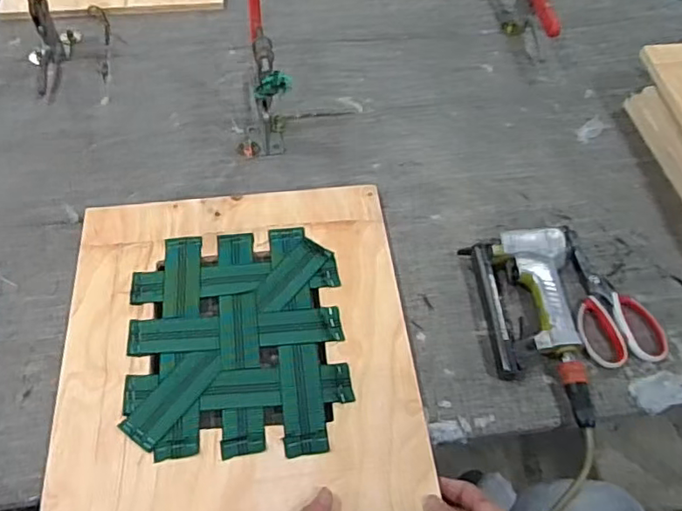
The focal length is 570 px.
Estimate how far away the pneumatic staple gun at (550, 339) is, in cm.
69.1
